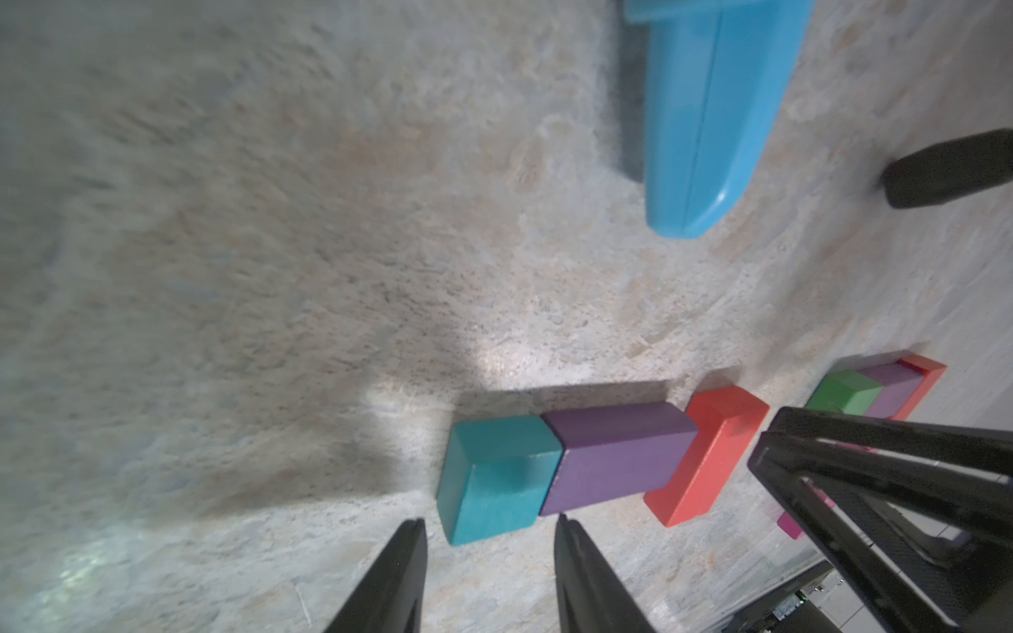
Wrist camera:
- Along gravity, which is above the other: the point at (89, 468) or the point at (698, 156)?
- The point at (698, 156).
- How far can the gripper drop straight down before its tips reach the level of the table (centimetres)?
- 1.8 centimetres.
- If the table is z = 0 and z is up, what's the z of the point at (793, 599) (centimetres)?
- 1.6 centimetres.
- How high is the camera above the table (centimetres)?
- 7.0 centimetres.
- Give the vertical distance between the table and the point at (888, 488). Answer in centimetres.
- 5.1 centimetres.
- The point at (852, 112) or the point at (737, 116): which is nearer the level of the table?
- The point at (852, 112).
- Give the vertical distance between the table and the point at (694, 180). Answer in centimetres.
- 2.1 centimetres.
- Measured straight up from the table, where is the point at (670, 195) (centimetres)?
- 1.8 centimetres.
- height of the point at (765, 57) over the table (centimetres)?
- 2.6 centimetres.
